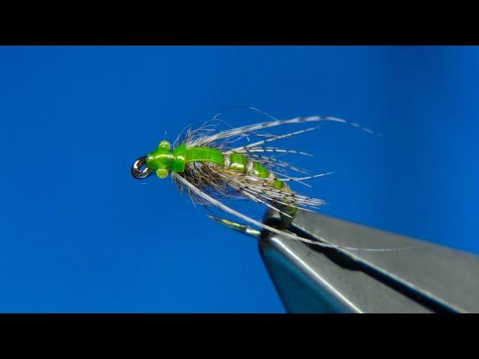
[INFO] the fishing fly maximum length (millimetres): 22
